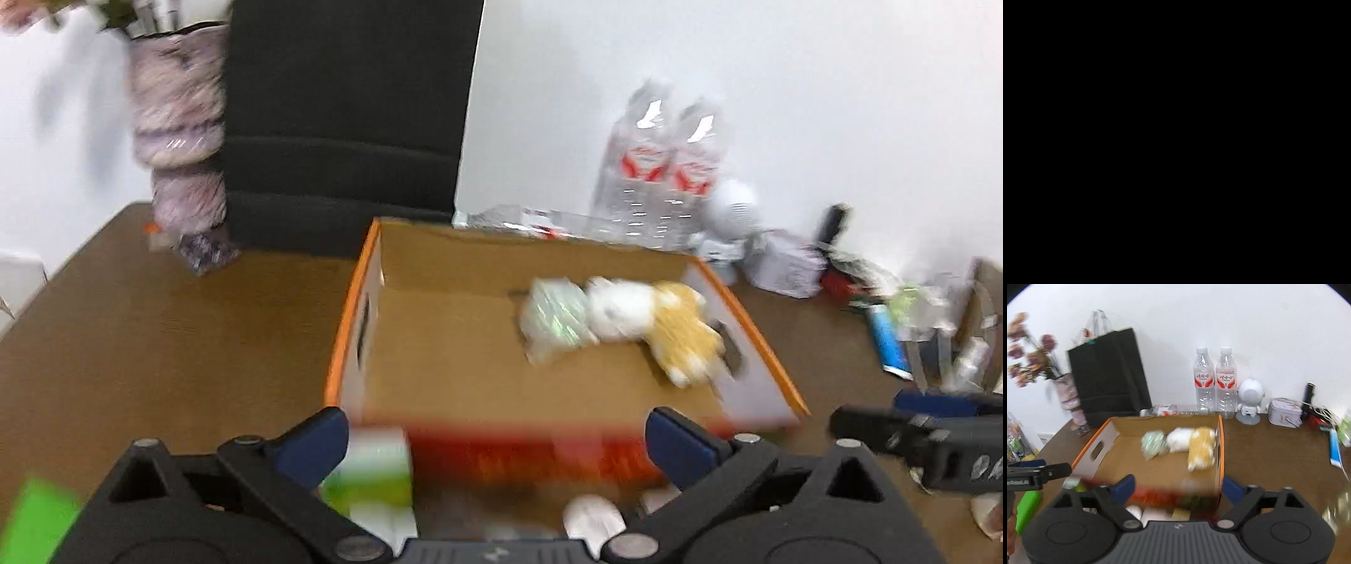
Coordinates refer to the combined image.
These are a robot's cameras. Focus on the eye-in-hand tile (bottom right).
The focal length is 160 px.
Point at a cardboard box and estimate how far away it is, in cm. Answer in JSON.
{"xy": [1127, 454], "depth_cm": 41.8}
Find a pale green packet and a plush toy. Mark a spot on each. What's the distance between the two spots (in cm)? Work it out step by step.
Pale green packet: at (1154, 444), depth ≈ 36.8 cm
Plush toy: at (1200, 450), depth ≈ 32.4 cm
Offset in the image plane ≈ 10.2 cm
Depth offset = 36.8 − 32.4 = 4.4 cm
Total distance = √(offset in the image plane² + depth offset²) = √(10.2² + 4.4²) = 11.1 cm
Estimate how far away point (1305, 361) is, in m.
0.34
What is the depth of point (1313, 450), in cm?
32.7
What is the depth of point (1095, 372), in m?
0.42
